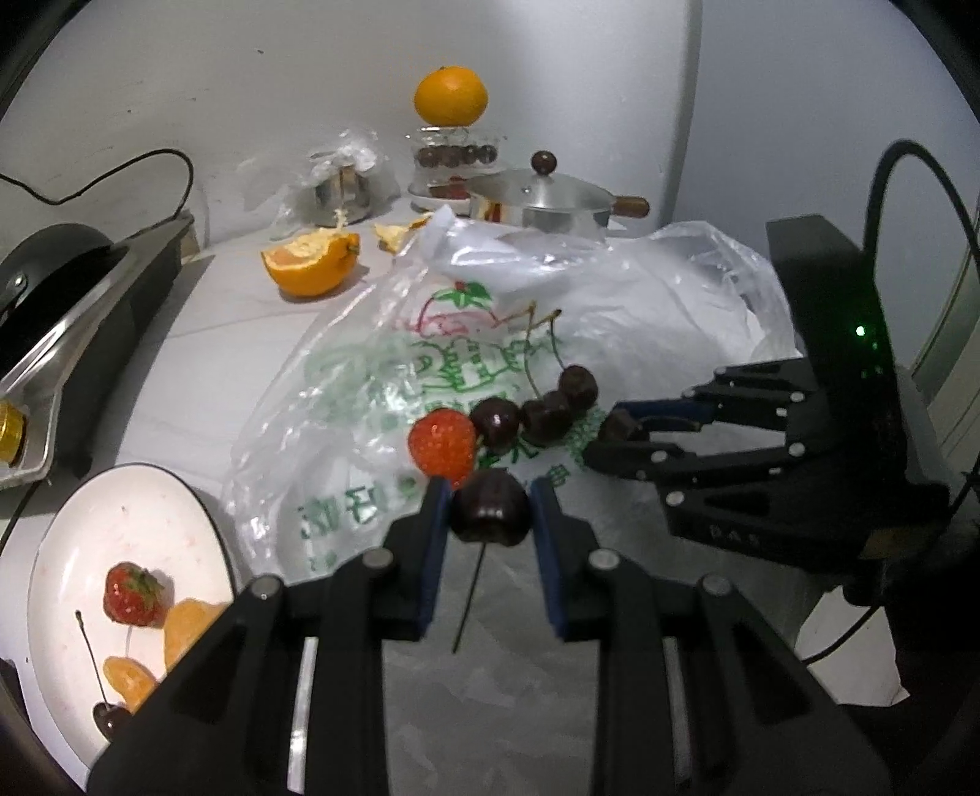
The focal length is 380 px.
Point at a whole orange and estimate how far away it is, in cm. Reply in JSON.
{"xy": [451, 98], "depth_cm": 35.1}
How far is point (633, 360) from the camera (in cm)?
23.6
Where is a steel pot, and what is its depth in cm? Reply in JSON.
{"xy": [536, 197], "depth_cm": 33.9}
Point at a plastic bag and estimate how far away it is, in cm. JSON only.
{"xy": [655, 310], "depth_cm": 22.0}
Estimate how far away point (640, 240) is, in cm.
19.8
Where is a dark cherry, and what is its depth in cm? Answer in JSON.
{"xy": [491, 507], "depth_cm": 10.9}
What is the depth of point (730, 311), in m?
0.209
